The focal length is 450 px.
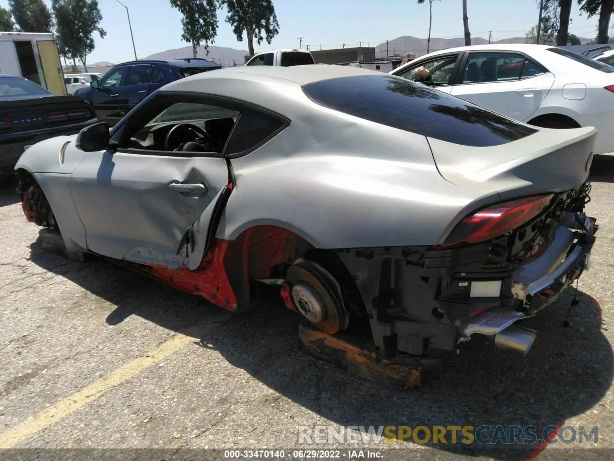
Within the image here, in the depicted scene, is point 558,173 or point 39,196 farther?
point 39,196

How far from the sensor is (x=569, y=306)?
2.98 metres

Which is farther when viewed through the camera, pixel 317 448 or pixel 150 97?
pixel 150 97

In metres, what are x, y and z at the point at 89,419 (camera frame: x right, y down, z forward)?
(-1.09, 0.94, 2.25)

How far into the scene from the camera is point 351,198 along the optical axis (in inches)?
78.6

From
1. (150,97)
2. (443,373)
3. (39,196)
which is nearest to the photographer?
(443,373)

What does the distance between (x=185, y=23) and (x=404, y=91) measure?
38.6 m

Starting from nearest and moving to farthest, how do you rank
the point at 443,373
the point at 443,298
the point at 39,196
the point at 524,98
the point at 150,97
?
the point at 443,298
the point at 443,373
the point at 150,97
the point at 39,196
the point at 524,98

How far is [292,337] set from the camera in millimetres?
2869

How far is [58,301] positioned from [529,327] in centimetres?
337

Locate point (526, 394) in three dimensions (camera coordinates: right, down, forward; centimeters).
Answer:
(110, 82, 225)

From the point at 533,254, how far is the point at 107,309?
9.34ft

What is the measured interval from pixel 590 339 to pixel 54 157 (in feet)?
13.3

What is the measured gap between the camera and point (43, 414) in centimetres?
230

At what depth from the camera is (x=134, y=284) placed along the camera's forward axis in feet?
12.1

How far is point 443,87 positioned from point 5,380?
596cm

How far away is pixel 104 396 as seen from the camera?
2402mm

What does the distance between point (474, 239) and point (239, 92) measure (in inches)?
62.5

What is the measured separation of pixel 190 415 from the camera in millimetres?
2234

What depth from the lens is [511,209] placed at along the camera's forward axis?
5.81 feet

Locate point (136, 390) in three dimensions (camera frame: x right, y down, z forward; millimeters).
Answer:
(-926, 869, 2441)

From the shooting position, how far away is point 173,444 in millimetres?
2062

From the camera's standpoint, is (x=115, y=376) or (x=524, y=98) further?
(x=524, y=98)
